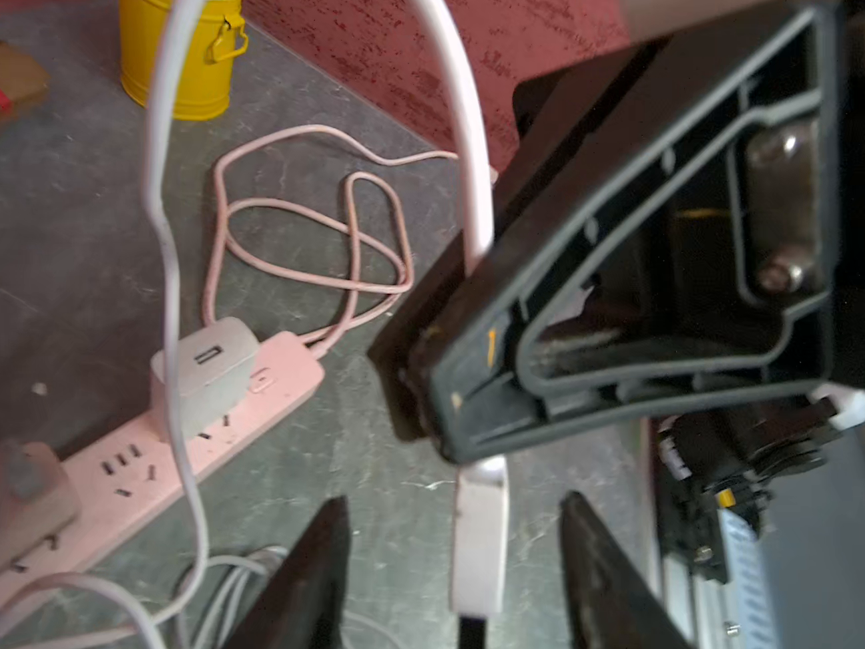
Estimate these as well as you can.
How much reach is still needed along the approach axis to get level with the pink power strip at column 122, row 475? 9.6 centimeters.
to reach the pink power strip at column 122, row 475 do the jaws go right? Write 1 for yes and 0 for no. 0
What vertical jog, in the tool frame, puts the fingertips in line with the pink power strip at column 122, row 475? Down by 10.6 centimeters.
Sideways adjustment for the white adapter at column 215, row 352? Left by 12.1 centimeters.
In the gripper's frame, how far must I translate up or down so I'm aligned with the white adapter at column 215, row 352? Down by 5.4 centimeters.
